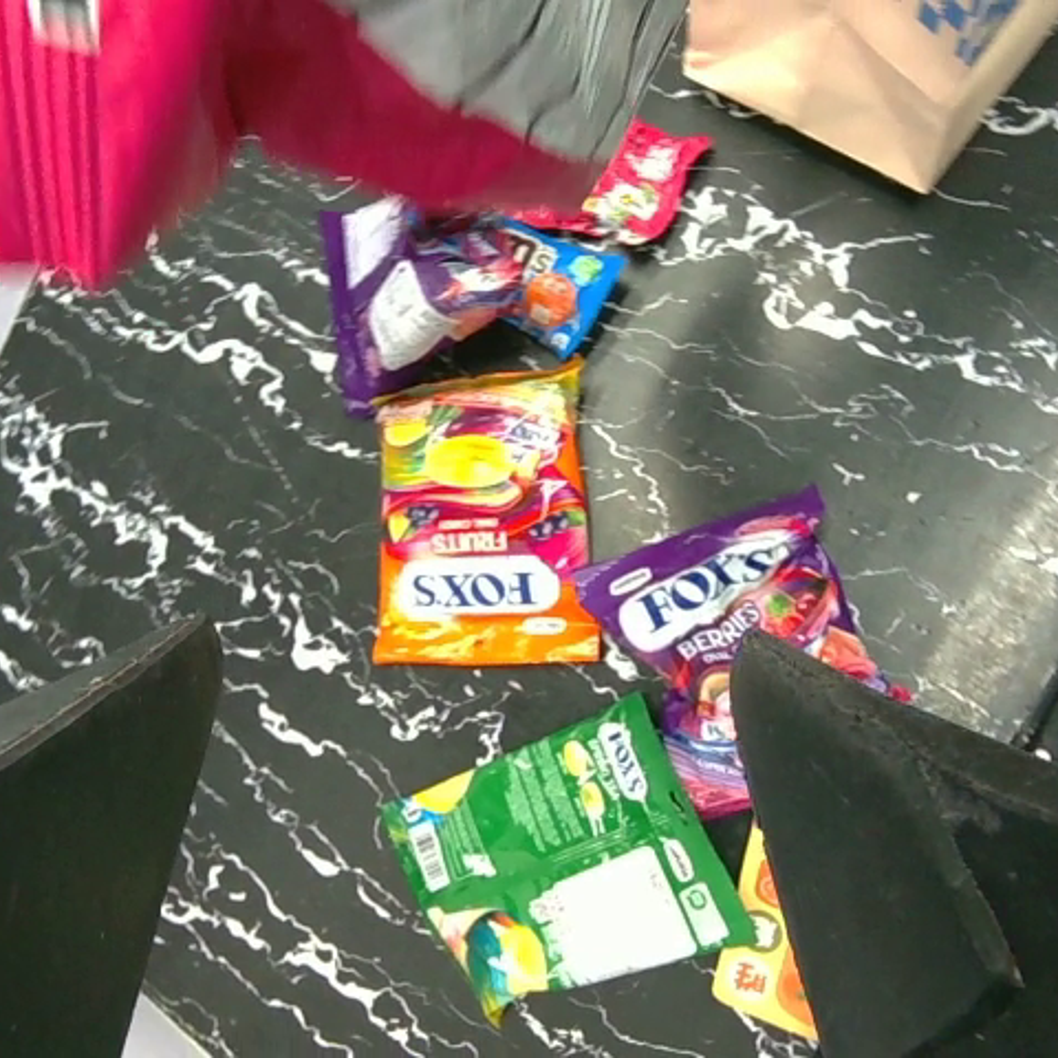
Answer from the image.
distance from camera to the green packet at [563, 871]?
46.4 centimeters

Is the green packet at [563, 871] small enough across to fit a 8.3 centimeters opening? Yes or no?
no

